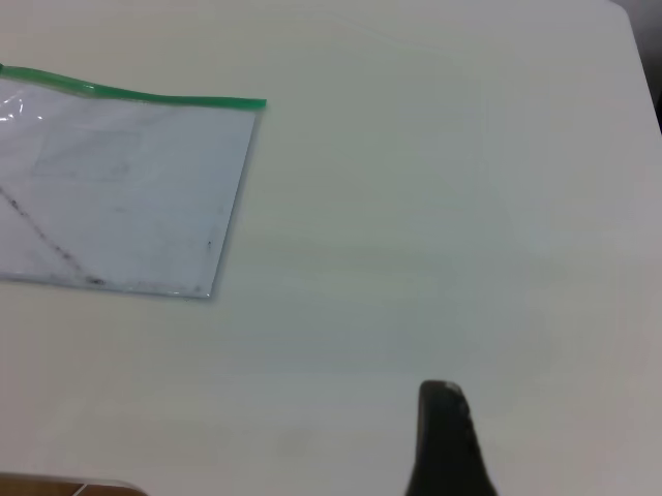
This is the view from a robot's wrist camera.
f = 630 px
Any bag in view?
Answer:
yep
